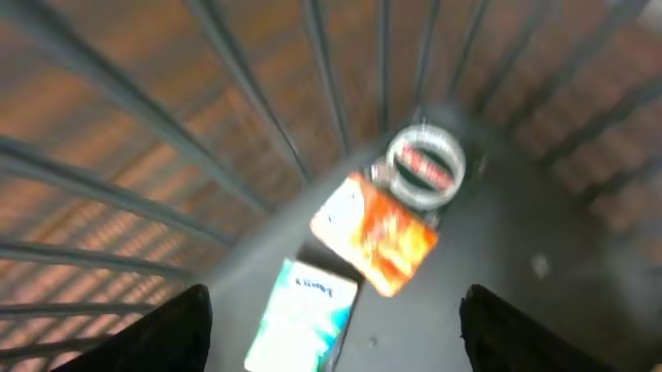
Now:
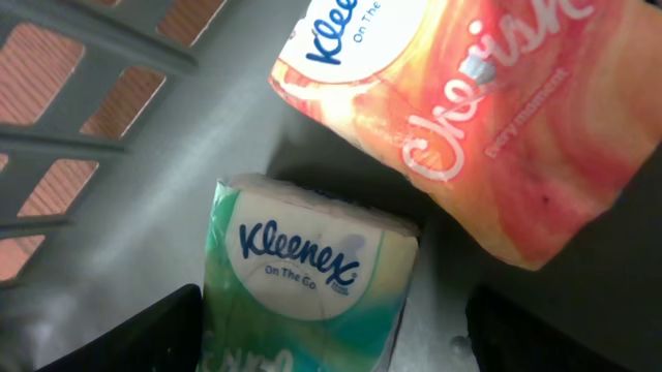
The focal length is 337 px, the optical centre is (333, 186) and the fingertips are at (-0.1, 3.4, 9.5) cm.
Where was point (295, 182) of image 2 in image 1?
[312, 262]
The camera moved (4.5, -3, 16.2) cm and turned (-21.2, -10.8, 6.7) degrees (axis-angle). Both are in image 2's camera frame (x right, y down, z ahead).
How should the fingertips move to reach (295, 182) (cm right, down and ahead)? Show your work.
Match in image 1: (312, 262)
Lens distortion: small
Corrected for the turn = (312, 262) rotated by (21.2, 10.8, -6.7) degrees = (378, 134)
Disparity in x = 378 - 295 = 83 px
Pixels from centre = 378 - 333 = 45 px
Depth = (focal length · move right - pixels from centre · move ahead) / disparity = (337 · 4.5 - 45 · 16.2) / 83 = (1516.5 - 729) / 83 = 787.5 / 83 = 9.5 cm
Right of the camera = (x - centre x) · depth / focal length = (295 - 333) · 9.5 / 337 = -1.1 cm
Down from the camera = (y - centre y) · depth / focal length = (182 - 186) · 9.5 / 337 = -0.1 cm
Offset = (right, down, depth) - fingertips = (-1.1, -0.1, 9.5) - (-0.1, 3.4, 9.5) = (-1.0, -3.5, 0.0) cm
If I closed now, would that point be between the fingertips? no
